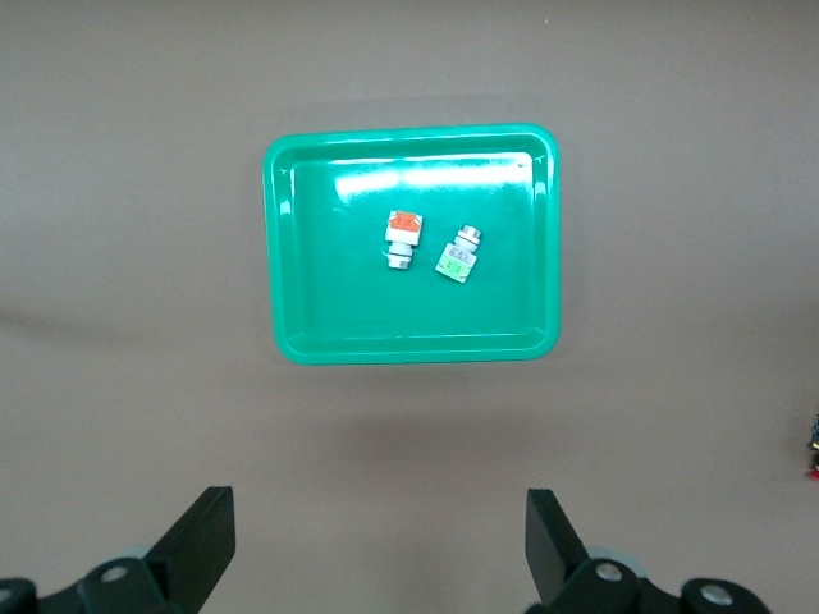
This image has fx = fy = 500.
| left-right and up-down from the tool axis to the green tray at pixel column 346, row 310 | Left: 0.072 metres, then up: 0.027 metres |
